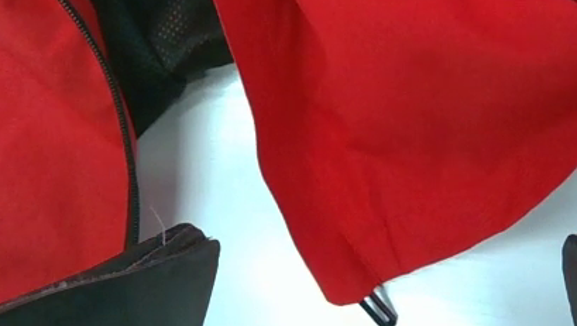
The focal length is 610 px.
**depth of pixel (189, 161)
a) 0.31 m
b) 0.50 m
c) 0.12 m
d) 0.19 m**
a)

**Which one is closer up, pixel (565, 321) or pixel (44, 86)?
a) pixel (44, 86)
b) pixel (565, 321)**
b)

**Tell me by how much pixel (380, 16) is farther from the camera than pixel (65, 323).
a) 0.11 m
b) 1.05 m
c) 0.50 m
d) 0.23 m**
a)

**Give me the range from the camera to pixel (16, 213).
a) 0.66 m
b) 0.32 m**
b)

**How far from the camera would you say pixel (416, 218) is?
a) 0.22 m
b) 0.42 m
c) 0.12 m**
a)

